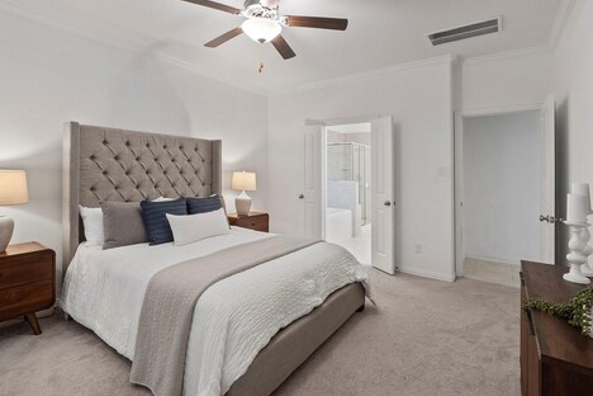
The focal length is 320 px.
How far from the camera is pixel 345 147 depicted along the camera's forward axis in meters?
7.57

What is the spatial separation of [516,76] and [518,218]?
1.96m

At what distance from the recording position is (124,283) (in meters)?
2.13

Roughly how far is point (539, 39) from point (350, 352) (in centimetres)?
353

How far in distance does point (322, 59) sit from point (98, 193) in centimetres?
281

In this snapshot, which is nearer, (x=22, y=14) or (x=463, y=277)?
(x=22, y=14)

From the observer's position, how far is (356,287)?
111 inches

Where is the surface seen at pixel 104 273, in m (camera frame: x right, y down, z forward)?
(-1.39, 0.54, 2.32)

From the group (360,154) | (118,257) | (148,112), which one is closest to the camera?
(118,257)

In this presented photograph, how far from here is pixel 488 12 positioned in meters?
2.65

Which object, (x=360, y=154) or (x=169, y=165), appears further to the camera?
(x=360, y=154)

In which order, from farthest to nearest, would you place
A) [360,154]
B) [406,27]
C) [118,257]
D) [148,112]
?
[360,154] > [148,112] > [406,27] > [118,257]

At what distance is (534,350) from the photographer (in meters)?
1.14

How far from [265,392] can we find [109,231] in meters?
1.82

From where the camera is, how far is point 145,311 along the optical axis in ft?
6.21

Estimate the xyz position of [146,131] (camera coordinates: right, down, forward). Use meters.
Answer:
(-1.68, -0.75, 3.46)

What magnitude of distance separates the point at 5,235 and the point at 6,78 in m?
1.29

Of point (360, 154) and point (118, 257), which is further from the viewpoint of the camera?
point (360, 154)

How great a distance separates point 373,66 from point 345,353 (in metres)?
3.31

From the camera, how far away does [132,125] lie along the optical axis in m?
3.35

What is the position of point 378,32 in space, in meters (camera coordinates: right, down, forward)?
(0.80, -1.63, 3.00)

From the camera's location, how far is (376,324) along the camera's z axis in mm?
2727

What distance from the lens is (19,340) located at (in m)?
2.40
